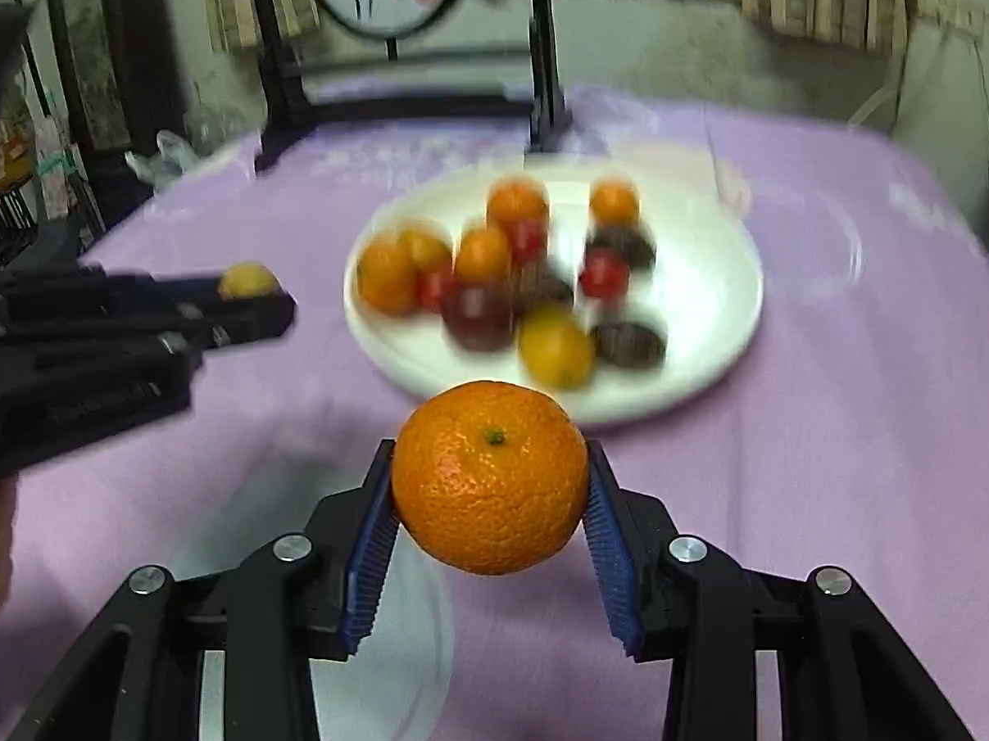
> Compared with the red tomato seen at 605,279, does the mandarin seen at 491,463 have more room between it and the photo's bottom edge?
No
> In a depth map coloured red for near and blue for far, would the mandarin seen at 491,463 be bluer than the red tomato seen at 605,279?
No
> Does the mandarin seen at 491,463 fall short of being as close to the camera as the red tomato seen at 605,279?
No
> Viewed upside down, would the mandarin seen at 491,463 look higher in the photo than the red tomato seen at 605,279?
Yes
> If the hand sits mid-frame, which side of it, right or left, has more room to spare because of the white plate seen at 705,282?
Left
